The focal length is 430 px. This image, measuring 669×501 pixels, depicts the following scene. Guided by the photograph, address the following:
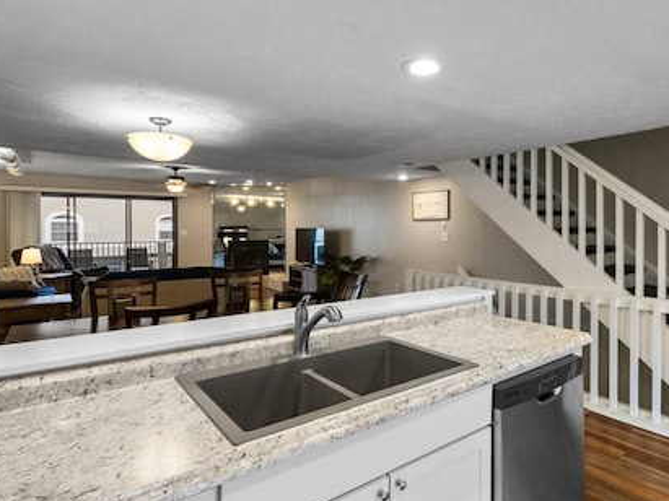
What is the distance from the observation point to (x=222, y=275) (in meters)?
4.87

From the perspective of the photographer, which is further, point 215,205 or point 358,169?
point 215,205

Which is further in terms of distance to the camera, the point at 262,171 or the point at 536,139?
the point at 262,171

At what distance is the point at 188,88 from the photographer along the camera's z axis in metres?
2.38

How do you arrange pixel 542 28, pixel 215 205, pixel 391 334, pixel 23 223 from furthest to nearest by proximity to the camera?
pixel 215 205
pixel 23 223
pixel 391 334
pixel 542 28

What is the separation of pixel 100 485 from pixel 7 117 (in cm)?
316

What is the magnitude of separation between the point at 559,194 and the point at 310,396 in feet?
12.2

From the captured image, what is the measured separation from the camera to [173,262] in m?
10.2

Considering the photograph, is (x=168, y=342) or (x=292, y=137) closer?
(x=168, y=342)

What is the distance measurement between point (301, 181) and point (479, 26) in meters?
7.37

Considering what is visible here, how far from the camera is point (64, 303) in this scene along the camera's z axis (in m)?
4.25

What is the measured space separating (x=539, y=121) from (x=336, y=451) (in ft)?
7.87

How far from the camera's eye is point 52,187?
29.9ft

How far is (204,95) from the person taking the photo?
2489 millimetres

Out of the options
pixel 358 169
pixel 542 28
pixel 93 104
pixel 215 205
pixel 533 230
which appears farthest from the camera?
pixel 215 205

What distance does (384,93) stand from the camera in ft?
7.41

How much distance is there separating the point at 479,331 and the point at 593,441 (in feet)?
4.60

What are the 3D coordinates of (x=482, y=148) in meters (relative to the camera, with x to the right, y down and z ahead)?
(1.28, -0.88, 3.50)

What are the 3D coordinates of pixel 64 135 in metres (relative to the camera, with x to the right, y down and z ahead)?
(-2.05, -0.91, 3.75)

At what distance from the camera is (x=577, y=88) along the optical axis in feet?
6.45

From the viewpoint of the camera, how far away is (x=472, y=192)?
4080 millimetres

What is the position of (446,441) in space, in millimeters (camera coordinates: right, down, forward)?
(353, 583, 1306)

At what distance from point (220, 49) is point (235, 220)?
1057cm
